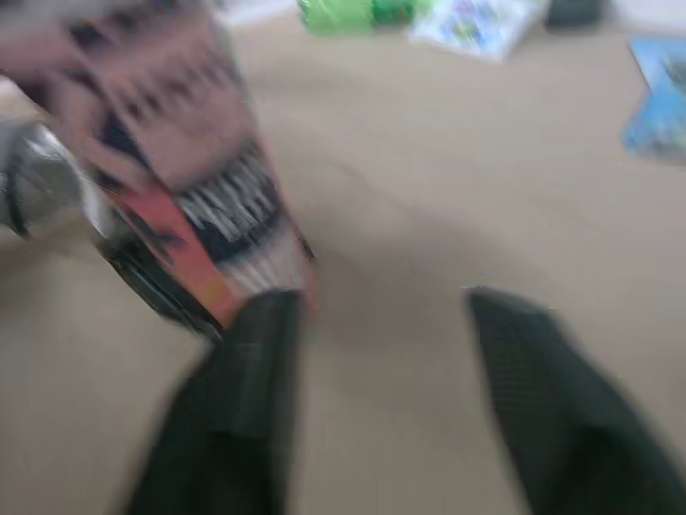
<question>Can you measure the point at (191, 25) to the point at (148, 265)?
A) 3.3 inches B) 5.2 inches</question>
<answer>B) 5.2 inches</answer>
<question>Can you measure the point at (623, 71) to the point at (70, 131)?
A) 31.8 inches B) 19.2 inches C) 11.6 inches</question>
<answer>B) 19.2 inches</answer>
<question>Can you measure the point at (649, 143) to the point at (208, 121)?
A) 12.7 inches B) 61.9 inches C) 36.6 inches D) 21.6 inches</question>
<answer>A) 12.7 inches</answer>
